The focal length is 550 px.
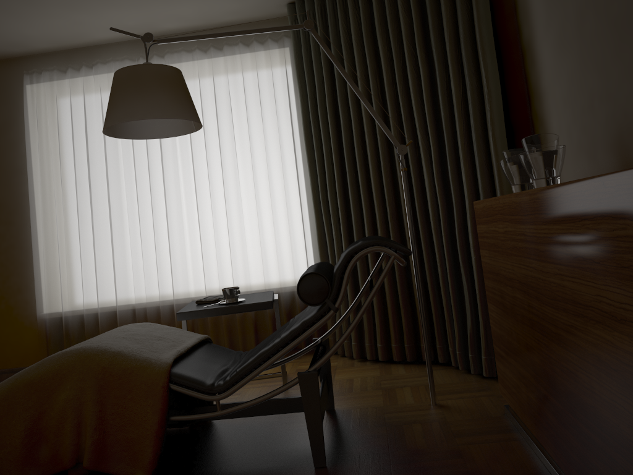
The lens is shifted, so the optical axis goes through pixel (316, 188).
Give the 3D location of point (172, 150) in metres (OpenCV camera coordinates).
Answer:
(-1.06, -0.28, 4.02)

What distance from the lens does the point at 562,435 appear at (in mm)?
1533

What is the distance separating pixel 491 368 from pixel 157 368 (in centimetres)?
164

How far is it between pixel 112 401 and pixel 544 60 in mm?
2344

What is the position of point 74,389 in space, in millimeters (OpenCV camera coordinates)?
(-914, 759, 2063)

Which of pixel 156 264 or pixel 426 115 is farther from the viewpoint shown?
pixel 156 264

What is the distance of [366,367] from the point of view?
3294mm

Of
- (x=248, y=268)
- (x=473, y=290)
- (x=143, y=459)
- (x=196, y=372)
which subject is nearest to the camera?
(x=143, y=459)

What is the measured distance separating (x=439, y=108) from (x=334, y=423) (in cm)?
174

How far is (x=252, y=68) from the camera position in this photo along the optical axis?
404 cm

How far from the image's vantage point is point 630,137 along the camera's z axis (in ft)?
6.00

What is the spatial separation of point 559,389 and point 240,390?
80.3 inches

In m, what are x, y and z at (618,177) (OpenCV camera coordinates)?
(0.56, -0.02, 1.02)

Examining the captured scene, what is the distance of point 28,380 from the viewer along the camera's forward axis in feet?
6.88

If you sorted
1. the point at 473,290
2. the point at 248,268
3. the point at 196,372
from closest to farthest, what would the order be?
the point at 196,372, the point at 473,290, the point at 248,268

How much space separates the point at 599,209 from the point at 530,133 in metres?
1.81

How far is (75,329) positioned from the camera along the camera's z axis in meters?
3.98

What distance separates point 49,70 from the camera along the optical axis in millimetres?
4116

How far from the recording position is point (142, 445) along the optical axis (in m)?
2.01

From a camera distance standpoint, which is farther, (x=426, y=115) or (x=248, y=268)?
(x=248, y=268)

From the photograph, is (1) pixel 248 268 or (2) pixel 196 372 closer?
(2) pixel 196 372

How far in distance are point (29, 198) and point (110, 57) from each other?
1221 mm

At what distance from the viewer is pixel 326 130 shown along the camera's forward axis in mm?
3670
